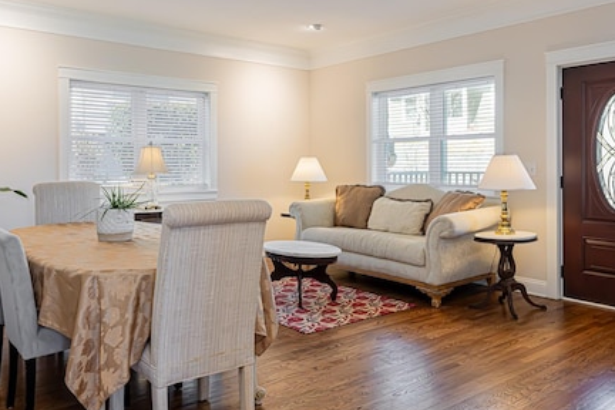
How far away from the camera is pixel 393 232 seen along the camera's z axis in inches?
207

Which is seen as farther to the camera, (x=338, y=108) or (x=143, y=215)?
(x=338, y=108)

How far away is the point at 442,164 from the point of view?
5693 millimetres

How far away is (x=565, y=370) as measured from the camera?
10.1 ft

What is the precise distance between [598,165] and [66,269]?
4.00 m

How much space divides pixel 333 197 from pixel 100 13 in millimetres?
3227

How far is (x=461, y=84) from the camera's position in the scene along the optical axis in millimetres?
5414

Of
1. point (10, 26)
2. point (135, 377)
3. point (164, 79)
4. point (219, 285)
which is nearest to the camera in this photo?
point (219, 285)

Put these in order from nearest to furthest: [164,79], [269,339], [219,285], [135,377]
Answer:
[219,285] → [269,339] → [135,377] → [164,79]

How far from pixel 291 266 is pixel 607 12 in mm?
3332

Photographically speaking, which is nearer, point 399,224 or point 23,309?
point 23,309

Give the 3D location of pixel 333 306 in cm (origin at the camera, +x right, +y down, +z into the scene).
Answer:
(21, 81, 444)

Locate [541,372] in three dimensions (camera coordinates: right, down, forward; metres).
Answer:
(1.28, 0.92, 3.06)

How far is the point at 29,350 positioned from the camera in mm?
2307

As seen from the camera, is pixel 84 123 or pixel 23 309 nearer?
pixel 23 309

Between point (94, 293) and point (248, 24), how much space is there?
4.11m

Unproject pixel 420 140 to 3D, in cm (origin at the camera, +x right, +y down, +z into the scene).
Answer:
(120, -69, 586)

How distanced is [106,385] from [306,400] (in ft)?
3.33

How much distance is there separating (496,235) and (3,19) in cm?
457

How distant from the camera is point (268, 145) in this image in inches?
263

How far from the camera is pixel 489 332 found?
3799 mm

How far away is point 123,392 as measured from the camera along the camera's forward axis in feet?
8.14

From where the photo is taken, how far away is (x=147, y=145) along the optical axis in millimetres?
5745
